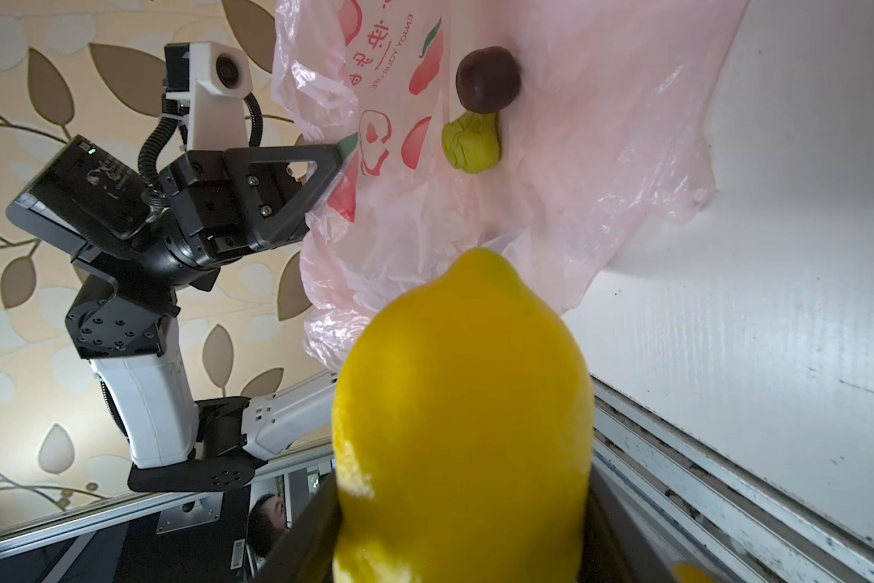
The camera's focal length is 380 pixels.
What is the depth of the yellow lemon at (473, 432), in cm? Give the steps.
Real size ≈ 5.3 cm
Edge pixels: (332, 432), (592, 432)
Size in the image = 592 - 332 = 260 px
Depth = focal length · real size / size in the image = 380 · 5.3 / 260 = 7.7 cm
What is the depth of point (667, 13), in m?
0.21
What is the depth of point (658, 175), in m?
0.23
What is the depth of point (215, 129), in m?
0.28
